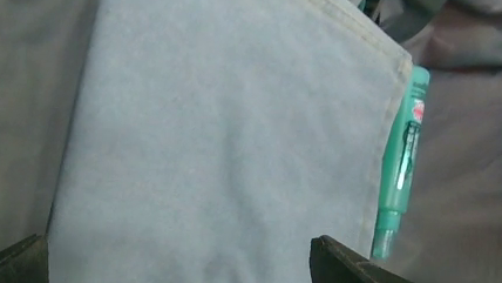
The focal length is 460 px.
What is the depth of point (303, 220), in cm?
27.7
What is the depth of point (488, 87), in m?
0.411
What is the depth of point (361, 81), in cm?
32.2
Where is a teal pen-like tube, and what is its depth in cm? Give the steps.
Pixel: (400, 155)
Opposite edges: (382, 259), (415, 67)
Size in pixels = √((415 - 382)² + (259 - 67)²) = 195 px
Actual size ≈ 17.3 cm
Depth = focal length · actual size / size in pixels = 460 · 17.3 / 195 = 40.8 cm
